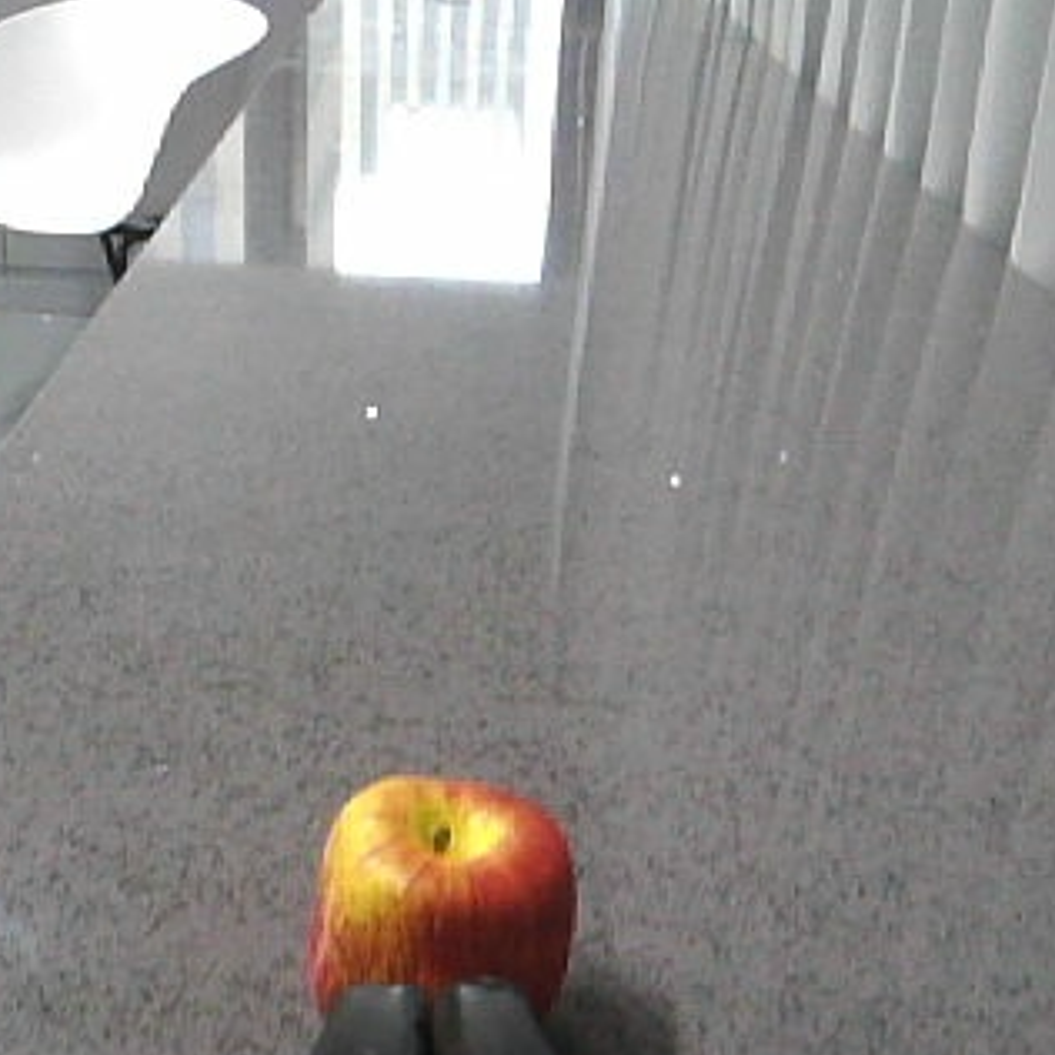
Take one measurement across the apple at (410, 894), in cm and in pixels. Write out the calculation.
Actual size ≈ 6.4 cm
Endpoints: (319, 893), (576, 897)
Size in the image = sqrt((576 - 319)^2 + (897 - 893)^2) = 257 px
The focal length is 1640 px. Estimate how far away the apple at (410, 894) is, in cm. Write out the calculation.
Depth = focal length * actual size / size in the image = 1640 * 6.4 / 257 = 40.8 cm
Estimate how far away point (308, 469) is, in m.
0.823
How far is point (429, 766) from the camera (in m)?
0.575
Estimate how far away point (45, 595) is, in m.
0.679
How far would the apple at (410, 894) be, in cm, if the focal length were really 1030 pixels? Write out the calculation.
Depth = focal length * actual size / size in the image = 1030 * 6.4 / 257 = 25.6 cm
